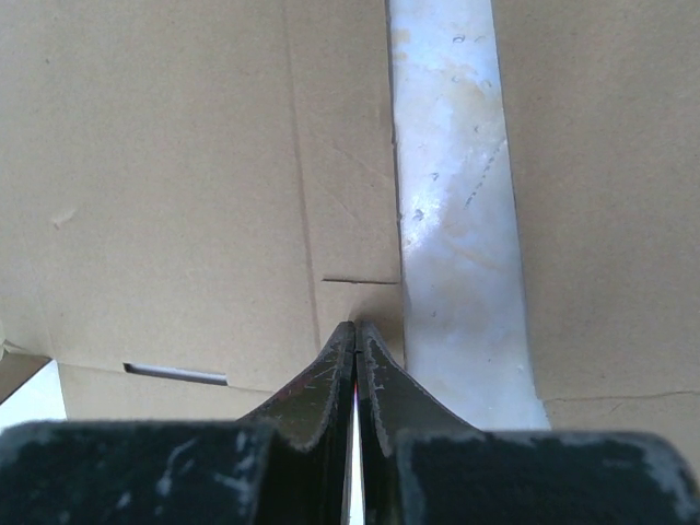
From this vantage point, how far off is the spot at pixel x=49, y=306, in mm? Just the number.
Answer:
207
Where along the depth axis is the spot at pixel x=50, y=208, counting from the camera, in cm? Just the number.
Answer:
19.0
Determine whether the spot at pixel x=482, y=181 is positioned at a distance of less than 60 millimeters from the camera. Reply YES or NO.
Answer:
NO
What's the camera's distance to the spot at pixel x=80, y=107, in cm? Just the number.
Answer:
17.1
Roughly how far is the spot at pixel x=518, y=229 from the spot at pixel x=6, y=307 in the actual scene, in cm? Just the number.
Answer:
22.4
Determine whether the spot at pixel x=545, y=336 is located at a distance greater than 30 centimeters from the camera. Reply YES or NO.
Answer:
NO
